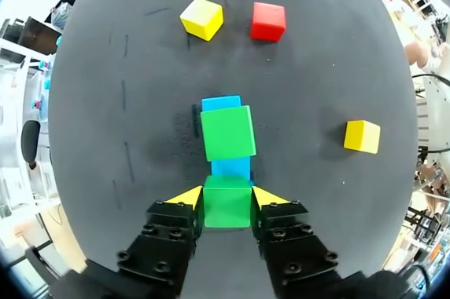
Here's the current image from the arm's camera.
Q: In a frame centered on the red cube at pixel (268, 20) with image x pointing right, is the x coordinate of the yellow cube at pixel (363, 133) positive or negative?
A: Positive
Q: If this photo were mirrored left-to-right, would the green cube at pixel (228, 128) then appear to the left of the yellow cube at pixel (363, 133)?
A: No
Q: If the photo were a map with north at the top, would the green cube at pixel (228, 128) be south of the red cube at pixel (268, 20)?
A: Yes
